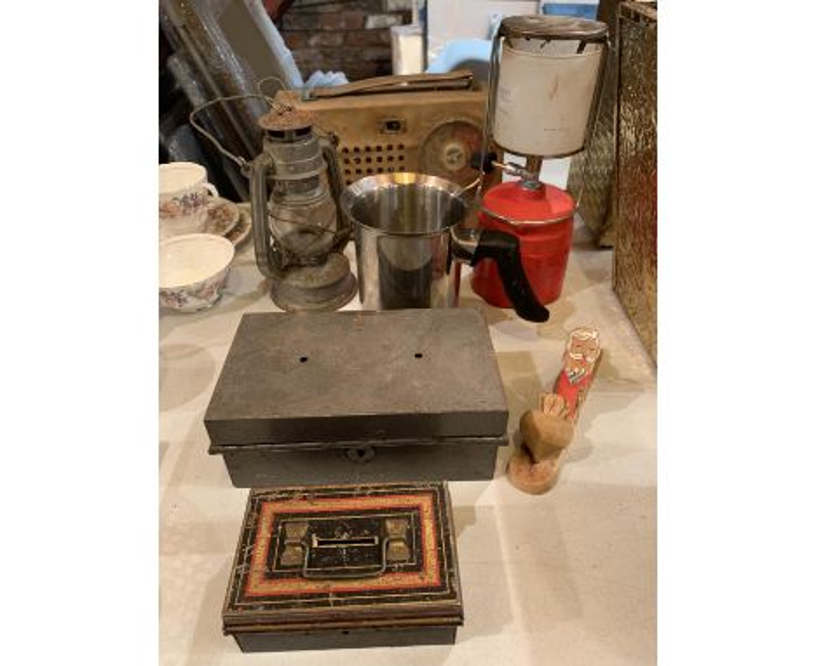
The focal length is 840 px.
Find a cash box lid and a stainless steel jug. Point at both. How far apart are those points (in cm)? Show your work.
Cash box lid: pixel (358, 379), depth ≈ 67.8 cm
Stainless steel jug: pixel (424, 244), depth ≈ 77.2 cm
Difference in the image plane ≈ 13.0 cm
Depth difference = 77.2 − 67.8 = 9.4 cm
Total distance = √(difference in the image plane² + depth difference²) = √(13.0² + 9.4²) = 16.0 cm
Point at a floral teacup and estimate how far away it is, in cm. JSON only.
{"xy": [183, 199], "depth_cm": 93.8}
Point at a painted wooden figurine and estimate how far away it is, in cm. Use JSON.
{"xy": [555, 415], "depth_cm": 69.7}
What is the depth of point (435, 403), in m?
0.65
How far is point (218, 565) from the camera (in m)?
0.65
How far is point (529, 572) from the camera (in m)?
0.64
